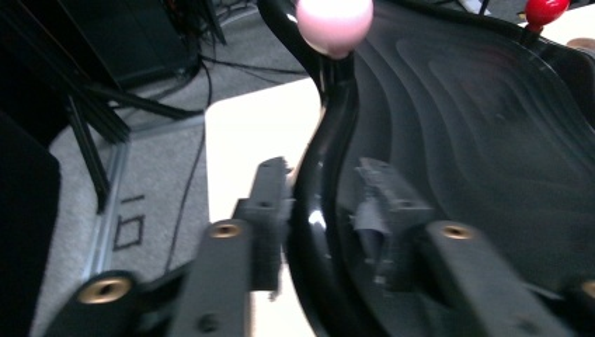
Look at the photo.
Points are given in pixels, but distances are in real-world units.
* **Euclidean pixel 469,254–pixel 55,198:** 1432 mm
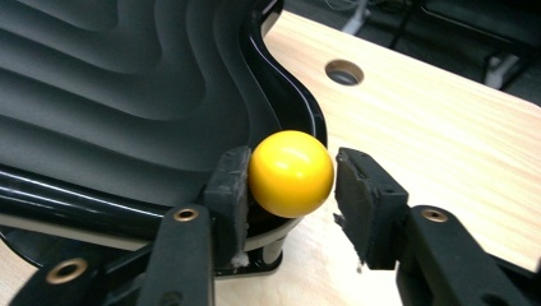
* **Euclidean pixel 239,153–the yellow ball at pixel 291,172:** 20 mm
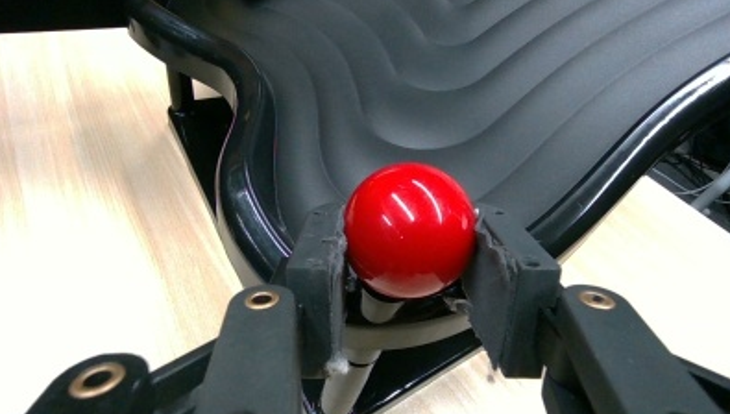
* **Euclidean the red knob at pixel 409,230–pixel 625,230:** 331 mm
